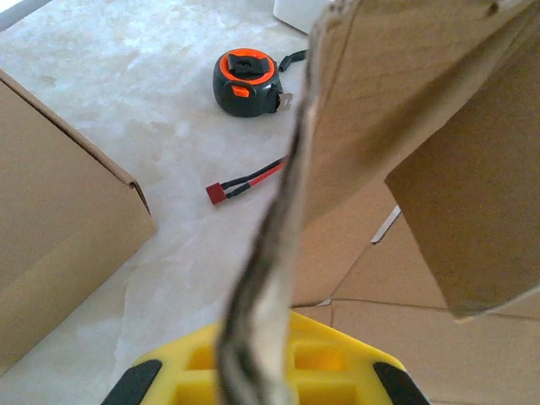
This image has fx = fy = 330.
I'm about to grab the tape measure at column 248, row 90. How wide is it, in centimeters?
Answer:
5.3
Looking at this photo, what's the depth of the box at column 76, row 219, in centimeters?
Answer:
17.0
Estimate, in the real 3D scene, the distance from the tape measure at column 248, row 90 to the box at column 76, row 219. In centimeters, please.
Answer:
15.5
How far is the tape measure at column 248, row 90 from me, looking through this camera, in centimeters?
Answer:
25.7
